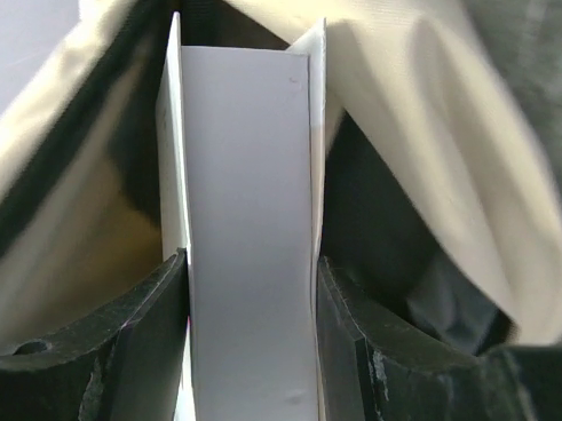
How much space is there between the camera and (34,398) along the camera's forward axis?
51 mm

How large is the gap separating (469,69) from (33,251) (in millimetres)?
173

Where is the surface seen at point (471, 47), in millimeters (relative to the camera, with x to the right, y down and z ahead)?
(61, -53, 145)

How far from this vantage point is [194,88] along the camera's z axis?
128 millimetres

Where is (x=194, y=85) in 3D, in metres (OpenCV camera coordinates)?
(-0.025, -0.036, 0.128)

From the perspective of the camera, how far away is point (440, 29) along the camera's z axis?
0.141 m

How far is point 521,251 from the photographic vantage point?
0.157 meters

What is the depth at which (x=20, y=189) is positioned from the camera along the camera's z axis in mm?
162

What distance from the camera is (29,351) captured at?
7.0 centimetres

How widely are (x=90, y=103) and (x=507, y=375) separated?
0.176m

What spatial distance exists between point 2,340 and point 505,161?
0.653ft

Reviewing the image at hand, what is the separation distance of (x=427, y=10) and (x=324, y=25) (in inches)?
1.44

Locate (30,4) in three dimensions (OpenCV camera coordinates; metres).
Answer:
(-0.304, -0.251, 0.532)

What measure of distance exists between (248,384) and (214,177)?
0.063m

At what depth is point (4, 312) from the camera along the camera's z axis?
171 mm

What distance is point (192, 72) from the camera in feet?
0.419

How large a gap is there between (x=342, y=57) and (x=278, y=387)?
107 mm

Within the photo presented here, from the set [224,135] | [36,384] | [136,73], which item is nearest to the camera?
[36,384]

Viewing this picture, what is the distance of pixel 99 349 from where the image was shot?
0.071 m

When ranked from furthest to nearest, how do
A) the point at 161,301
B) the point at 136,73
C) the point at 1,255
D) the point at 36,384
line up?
the point at 136,73
the point at 1,255
the point at 161,301
the point at 36,384

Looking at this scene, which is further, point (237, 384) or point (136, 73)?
point (136, 73)

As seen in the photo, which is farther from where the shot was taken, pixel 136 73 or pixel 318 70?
pixel 136 73
